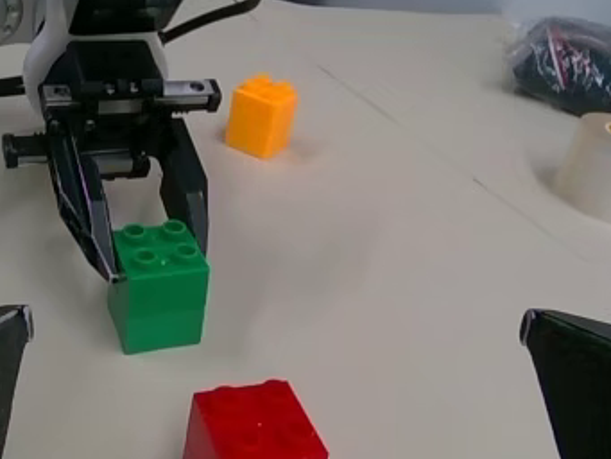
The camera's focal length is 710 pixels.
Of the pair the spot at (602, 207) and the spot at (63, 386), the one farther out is the spot at (602, 207).
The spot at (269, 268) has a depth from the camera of 13 in.
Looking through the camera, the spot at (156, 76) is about 12 in away.
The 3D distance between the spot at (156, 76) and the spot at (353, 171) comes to 7 in.
